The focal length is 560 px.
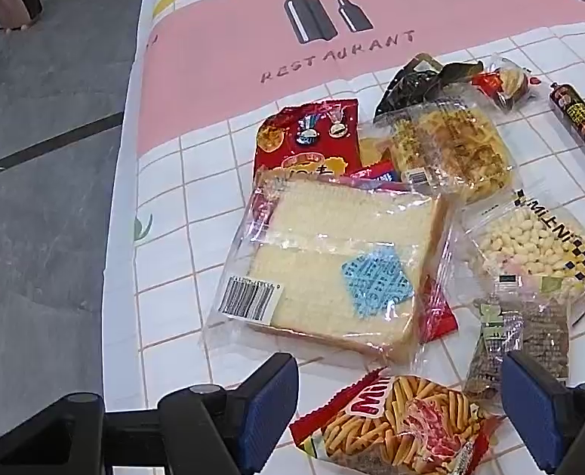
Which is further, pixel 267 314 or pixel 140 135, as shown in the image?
pixel 140 135

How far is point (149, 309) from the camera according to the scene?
397 millimetres

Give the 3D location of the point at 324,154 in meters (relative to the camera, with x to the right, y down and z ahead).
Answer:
(0.024, -0.062, 0.417)

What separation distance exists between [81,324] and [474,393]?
2.650 feet

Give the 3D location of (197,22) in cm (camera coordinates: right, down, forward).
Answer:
(-12.6, -26.5, 66.3)

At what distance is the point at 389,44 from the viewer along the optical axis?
533 mm

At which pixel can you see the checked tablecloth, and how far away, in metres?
[183,300], 0.394 metres

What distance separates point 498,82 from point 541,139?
0.058m

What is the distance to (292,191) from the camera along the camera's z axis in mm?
375

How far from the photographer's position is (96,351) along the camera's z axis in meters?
0.890

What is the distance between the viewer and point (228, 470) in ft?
0.251

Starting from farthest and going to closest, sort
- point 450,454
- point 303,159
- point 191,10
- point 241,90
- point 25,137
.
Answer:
point 25,137 → point 191,10 → point 241,90 → point 303,159 → point 450,454

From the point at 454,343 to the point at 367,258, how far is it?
73 millimetres

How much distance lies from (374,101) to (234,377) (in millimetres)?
268

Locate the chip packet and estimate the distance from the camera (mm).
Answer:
(402, 428), 241 mm

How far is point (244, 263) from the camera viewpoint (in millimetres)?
355

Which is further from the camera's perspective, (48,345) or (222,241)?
(48,345)

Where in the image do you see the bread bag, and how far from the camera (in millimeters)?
[334, 269], 335 millimeters

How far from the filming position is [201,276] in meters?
0.404

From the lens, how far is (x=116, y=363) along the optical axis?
374 mm
